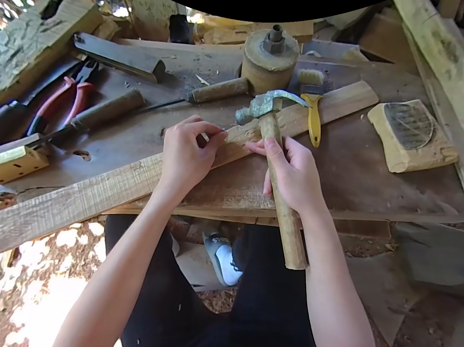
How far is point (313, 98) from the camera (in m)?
0.377
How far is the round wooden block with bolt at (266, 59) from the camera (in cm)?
37.0
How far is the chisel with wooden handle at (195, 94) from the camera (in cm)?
37.7
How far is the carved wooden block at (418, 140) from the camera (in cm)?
36.0
